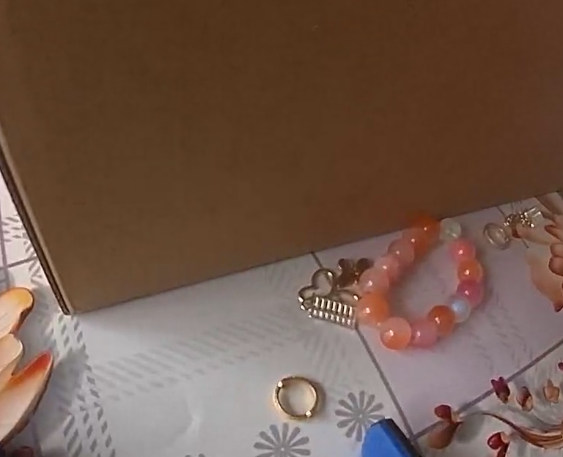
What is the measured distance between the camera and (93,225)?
0.097m

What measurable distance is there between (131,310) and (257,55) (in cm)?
8.3

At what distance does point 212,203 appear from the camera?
111 millimetres

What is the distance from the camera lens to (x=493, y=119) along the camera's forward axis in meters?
0.136

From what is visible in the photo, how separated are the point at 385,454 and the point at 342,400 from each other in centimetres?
2.7

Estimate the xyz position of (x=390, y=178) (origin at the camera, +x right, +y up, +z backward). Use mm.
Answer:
(34, 16, -137)

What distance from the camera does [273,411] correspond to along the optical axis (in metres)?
0.115

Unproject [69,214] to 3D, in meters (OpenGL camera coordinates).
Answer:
(-0.046, 0.004, -0.092)

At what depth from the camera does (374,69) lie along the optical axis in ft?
0.325

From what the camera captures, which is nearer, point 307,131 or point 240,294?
point 307,131

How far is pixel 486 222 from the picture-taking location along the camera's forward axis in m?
0.183

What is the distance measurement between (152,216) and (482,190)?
0.435ft

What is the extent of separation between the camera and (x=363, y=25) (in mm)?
88

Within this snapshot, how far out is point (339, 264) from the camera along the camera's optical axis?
0.151 metres

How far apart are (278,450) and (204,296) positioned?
0.168 feet

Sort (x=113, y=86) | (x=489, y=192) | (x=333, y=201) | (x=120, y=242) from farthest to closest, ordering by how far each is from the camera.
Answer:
(x=489, y=192) → (x=333, y=201) → (x=120, y=242) → (x=113, y=86)

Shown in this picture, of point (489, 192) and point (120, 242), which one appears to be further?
point (489, 192)

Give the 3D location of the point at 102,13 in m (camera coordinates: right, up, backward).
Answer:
(-0.026, 0.036, -0.063)

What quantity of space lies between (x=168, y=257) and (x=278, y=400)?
0.050 m

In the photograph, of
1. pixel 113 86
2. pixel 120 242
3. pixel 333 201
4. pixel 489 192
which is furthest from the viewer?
pixel 489 192

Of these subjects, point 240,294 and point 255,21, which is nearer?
point 255,21

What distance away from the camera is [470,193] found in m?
0.170
